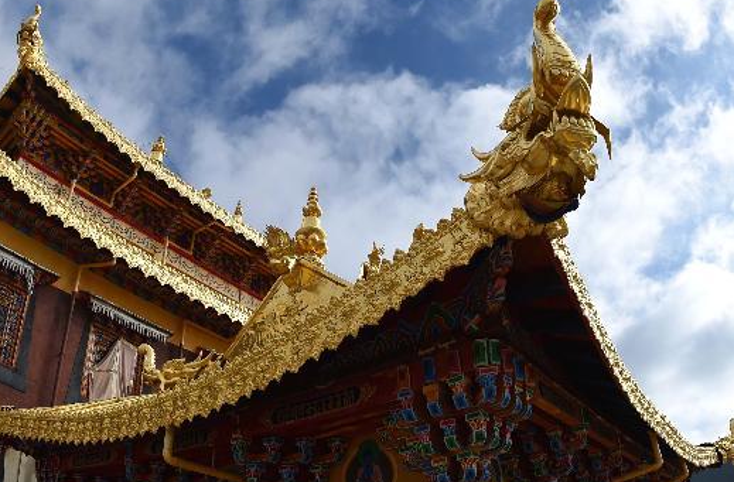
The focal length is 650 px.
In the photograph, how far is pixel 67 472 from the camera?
897cm

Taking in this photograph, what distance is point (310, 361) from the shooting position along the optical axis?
18.1 feet

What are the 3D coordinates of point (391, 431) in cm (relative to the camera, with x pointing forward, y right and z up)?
(561, 21, -166)

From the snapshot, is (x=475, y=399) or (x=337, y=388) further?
(x=337, y=388)

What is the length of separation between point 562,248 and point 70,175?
1452cm

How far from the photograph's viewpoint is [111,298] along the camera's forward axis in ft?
48.9

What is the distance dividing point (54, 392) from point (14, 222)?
3.66m

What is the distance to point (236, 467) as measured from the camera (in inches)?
263

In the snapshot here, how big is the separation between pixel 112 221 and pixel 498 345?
45.5ft

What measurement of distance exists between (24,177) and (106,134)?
303 cm

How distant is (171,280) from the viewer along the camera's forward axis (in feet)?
49.8

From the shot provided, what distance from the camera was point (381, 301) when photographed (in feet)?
16.4

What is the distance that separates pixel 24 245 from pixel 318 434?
33.6ft

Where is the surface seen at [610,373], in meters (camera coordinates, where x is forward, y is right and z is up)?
(6.55, 2.43, -1.34)

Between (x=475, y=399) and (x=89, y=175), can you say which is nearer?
(x=475, y=399)

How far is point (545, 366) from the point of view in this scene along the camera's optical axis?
603 cm

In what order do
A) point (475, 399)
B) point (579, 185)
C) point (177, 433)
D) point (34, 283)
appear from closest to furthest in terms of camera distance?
1. point (579, 185)
2. point (475, 399)
3. point (177, 433)
4. point (34, 283)

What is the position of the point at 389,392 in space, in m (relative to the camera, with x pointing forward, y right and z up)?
(5.47, 0.19, -1.28)

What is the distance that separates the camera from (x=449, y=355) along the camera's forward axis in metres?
5.07

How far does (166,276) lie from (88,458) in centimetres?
679

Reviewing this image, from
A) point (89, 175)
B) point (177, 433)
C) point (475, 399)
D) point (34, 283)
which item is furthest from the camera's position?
point (89, 175)

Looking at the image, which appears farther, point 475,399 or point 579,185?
point 475,399

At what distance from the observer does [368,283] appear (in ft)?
17.2
